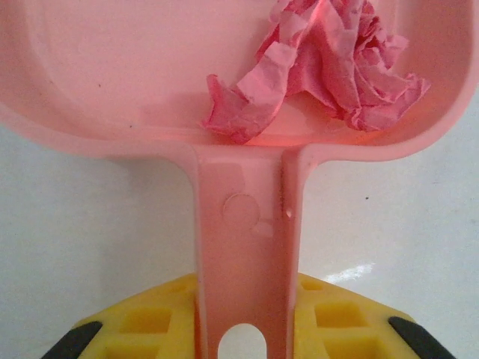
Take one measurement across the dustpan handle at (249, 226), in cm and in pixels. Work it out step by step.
True span: about 4.5 cm
Edge pixels: (249, 146), (249, 323)
Span in the image = 323 - 146 = 177 px
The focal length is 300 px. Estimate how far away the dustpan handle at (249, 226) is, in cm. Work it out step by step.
Distance from the camera = focal length * true span / span in the image = 300 * 4.5 / 177 = 7.6 cm
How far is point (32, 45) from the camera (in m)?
0.096
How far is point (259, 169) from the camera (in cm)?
7.2
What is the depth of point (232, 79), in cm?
11.1
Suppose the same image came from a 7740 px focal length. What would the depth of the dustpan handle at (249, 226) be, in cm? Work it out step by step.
Distance from the camera = focal length * true span / span in the image = 7740 * 4.5 / 177 = 196.8 cm
